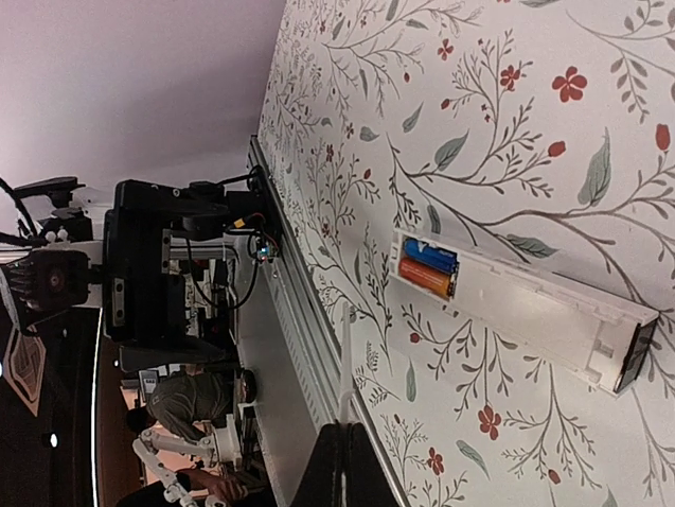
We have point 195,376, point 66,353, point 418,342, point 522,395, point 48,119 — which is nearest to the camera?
point 522,395

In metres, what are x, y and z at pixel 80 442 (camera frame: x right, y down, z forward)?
(-3.402, 2.504, 3.489)

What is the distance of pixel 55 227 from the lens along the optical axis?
29.2cm

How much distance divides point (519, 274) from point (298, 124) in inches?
14.84

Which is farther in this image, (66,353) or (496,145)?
(66,353)

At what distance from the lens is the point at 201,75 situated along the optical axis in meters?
0.595

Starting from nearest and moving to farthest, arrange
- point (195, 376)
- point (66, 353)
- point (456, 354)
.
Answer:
1. point (456, 354)
2. point (195, 376)
3. point (66, 353)

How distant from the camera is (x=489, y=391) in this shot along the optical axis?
6.67 inches

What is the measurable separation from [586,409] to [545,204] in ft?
0.298

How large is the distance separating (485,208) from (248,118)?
0.626m

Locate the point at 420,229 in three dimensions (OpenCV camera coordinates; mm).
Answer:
(52, -15, 225)

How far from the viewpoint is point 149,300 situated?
261 millimetres

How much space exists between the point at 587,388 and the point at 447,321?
0.094 metres

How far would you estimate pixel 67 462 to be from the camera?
3.281m

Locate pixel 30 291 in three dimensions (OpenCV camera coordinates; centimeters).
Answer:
(-17.3, 2.1, 15.2)

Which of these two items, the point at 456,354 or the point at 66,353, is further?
the point at 66,353

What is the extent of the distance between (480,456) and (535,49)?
212 mm

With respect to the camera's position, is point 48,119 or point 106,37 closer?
point 106,37

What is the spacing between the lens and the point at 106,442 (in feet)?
12.123

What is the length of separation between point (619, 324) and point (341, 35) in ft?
1.128

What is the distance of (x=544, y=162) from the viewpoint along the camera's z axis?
0.453 ft

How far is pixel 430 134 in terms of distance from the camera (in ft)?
0.689

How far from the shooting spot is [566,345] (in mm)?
107
